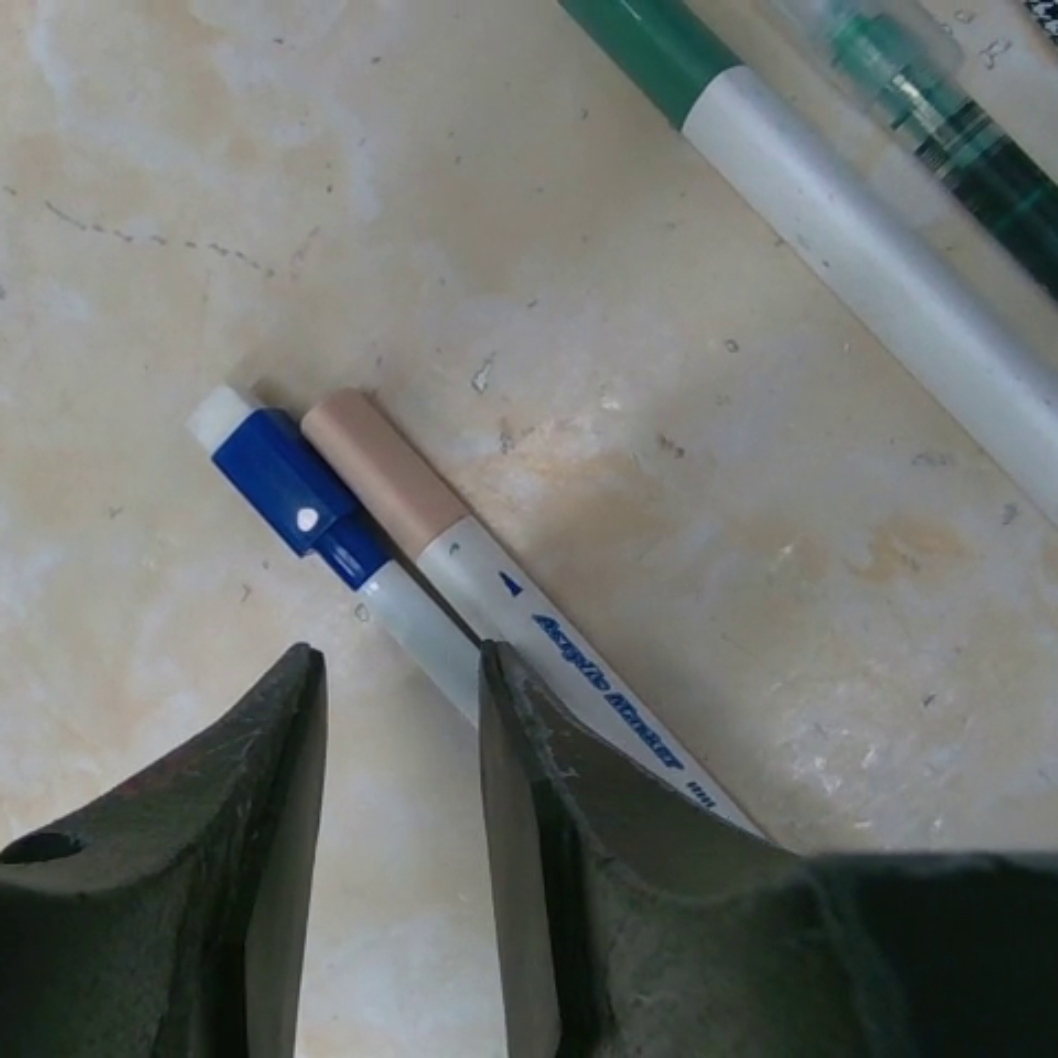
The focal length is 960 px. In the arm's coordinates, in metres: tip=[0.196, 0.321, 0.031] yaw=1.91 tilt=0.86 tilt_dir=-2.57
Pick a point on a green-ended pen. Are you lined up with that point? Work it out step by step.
Green-ended pen: at (871, 65)
Spot straight below the gripper: (422, 654)
Error right in the picture ≈ 0.068 m
Error up in the picture ≈ 0.088 m
Picture right, in the arm's axes = (cos(yaw), sin(yaw)) = (cos(1.91), sin(1.91)) = (-0.333, 0.943)
Picture up, in the arm's axes = (-sin(yaw), cos(yaw)) = (-0.943, -0.333)
Move = error right · picture right + error up · picture up = 0.068 · (-0.333, 0.943) + 0.088 · (-0.943, -0.333) = (-0.106, 0.035) m
Target = tip + move = (0.196, 0.321) + (-0.106, 0.035) = (0.090, 0.356) m
Distance to move = √((-0.106)² + 0.035²) = 0.112 m
Lined up (within 0.02 m)? 0.112 ≥ 0.02, so no
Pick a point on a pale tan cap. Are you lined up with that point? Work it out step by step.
Pale tan cap: at (371, 457)
Spot straight below the gripper: (422, 654)
Error right in the picture ≈ -0.008 m
Error up in the picture ≈ 0.032 m
Picture right, in the arm's axes = (cos(yaw), sin(yaw)) = (cos(1.91), sin(1.91)) = (-0.333, 0.943)
Picture up, in the arm's axes = (-sin(yaw), cos(yaw)) = (-0.943, -0.333)
Move = error right · picture right + error up · picture up = -0.008 · (-0.333, 0.943) + 0.032 · (-0.943, -0.333) = (-0.028, -0.018) m
Target = tip + move = (0.196, 0.321) + (-0.028, -0.018) = (0.168, 0.303) m
Distance to move = √((-0.028)² + (-0.018)²) = 0.033 m
Lined up (within 0.02 m)? 0.033 ≥ 0.02, so no
